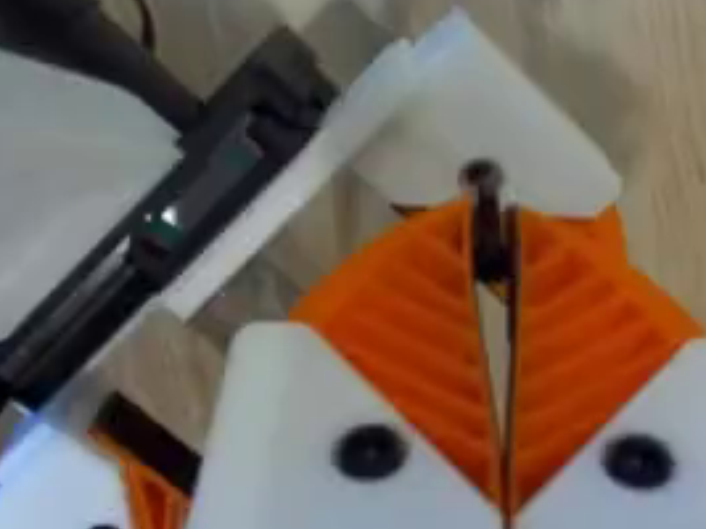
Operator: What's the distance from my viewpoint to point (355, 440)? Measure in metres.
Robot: 0.135
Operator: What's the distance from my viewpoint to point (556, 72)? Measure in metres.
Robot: 0.378
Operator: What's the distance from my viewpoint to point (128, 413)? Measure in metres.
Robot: 0.259
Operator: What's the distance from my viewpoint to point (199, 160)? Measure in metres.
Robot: 0.198
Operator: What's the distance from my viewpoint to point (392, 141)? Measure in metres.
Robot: 0.206
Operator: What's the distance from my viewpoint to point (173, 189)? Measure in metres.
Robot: 0.200
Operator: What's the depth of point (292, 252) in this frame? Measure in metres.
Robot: 0.414
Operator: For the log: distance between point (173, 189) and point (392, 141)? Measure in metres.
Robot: 0.046
